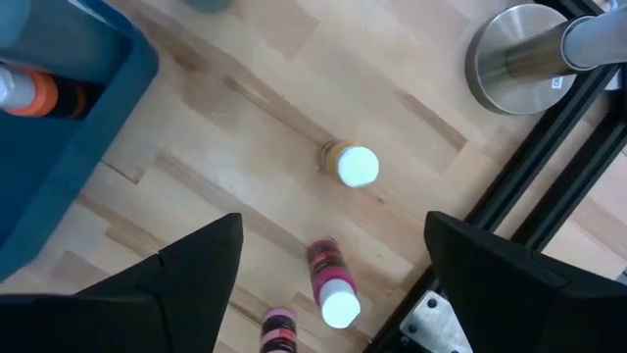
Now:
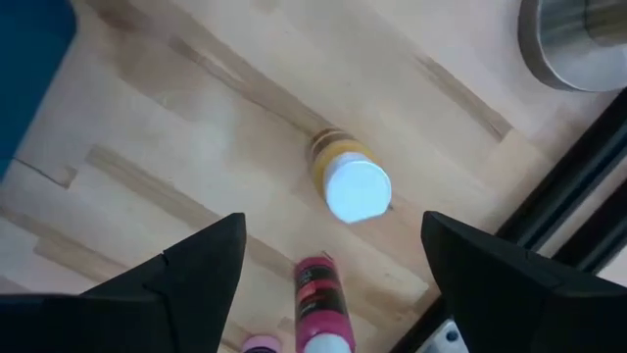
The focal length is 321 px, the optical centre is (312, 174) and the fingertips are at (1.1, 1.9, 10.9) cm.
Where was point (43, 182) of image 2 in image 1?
[120, 179]
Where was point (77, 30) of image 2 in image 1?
[158, 68]
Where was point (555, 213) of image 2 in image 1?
[503, 203]
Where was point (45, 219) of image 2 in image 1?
[117, 208]
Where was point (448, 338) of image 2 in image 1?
[429, 305]
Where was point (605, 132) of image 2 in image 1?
[533, 144]
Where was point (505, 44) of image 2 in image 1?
[457, 84]
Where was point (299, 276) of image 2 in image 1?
[311, 255]
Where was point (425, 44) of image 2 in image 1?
[402, 82]
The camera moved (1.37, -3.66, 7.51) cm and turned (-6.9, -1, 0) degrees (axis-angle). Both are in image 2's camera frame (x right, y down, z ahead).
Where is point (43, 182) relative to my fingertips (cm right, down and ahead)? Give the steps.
Match in image 1: (120, 179)
Lens distortion: small
Without the rotation = (120, 179) rotated by (6.9, 1, 0) degrees = (127, 140)
Parallax in x = 127 - 43 = 84 px
Pixels from centre = 127 - 312 = -185 px
Depth = (focal length × move right - pixels from centre × move ahead) / parallax = (321 × 1.37 - (-185) × 7.51) / 84 = (439.77 - (-1389.35)) / 84 = 1829.12 / 84 = 21.8 cm
Right of the camera ≈ -18.5 cm
Down from the camera ≈ 0.6 cm
Offset = (right, down, depth) - fingertips = (-18.5, 0.6, 21.8) - (1.1, 1.9, 10.9) = (-19.6, -1.3, 10.9) cm
Between the fingers? no
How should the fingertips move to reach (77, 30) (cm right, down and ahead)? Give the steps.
Match in image 1: (158, 68)
Lens distortion: small
Without the rotation = (158, 68) rotated by (6.9, 1, 0) degrees = (158, 24)
Parallax in x = 158 - 77 = 81 px
Pixels from centre = 158 - 312 = -154 px
Depth = (focal length × move right - pixels from centre × move ahead) / parallax = (321 × 1.37 - (-154) × 7.51) / 81 = (439.77 - (-1156.54)) / 81 = 1596.31 / 81 = 19.7 cm
Right of the camera ≈ -14.6 cm
Down from the camera ≈ -9.0 cm
Offset = (right, down, depth) - fingertips = (-14.6, -9.0, 19.7) - (1.1, 1.9, 10.9) = (-15.7, -10.9, 8.8) cm
Between the fingers? no
